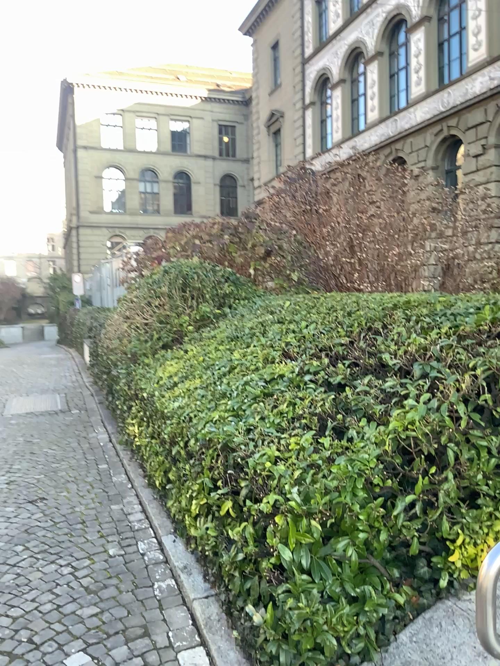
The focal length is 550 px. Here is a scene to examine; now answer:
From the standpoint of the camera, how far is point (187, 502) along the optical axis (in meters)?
3.26

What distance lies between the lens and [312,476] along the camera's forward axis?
7.29 feet

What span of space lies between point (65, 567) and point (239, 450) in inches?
55.9

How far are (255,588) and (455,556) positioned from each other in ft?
2.80

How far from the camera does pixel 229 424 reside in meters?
3.06

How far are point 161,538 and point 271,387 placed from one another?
127cm

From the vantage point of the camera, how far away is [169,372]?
4867 millimetres

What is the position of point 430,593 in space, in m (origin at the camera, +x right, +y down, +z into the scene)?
(0.74, 1.10, 2.27)

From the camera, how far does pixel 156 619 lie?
2.70 metres

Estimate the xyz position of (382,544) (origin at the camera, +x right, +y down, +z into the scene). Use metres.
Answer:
(0.52, 0.84, 2.13)

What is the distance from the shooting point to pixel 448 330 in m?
2.99

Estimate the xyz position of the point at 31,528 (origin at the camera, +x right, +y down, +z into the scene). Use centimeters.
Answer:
(-150, 139, 381)

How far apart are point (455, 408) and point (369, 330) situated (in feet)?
3.86

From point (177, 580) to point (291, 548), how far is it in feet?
3.72

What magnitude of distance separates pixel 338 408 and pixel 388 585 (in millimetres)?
789

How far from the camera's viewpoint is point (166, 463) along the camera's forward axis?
12.7 feet

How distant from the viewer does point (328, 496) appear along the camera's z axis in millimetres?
2117

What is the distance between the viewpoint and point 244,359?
4035 mm
